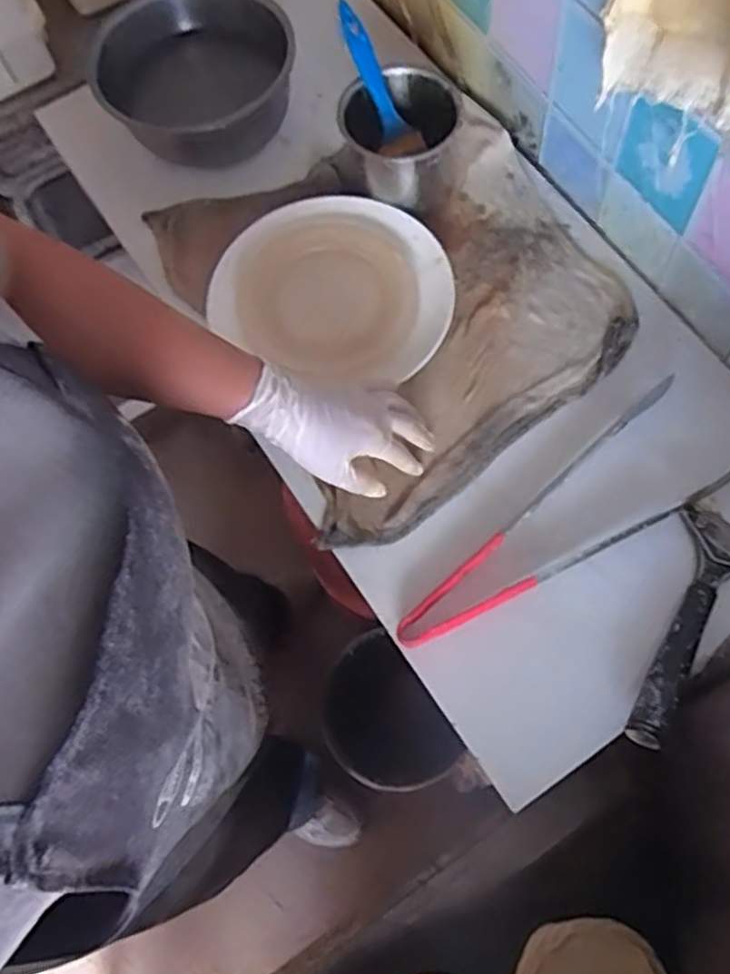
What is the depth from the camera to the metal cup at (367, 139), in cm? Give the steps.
Edges: (403, 65), (403, 209)
Real span parallel to the image plane ≈ 14.2 cm
Span in pixels = 209 − 65 = 144 px
Focal length ≈ 720 px
Depth = focal length × real span ÷ span in pixels = 720 × 14.2 ÷ 144 = 71.0 cm
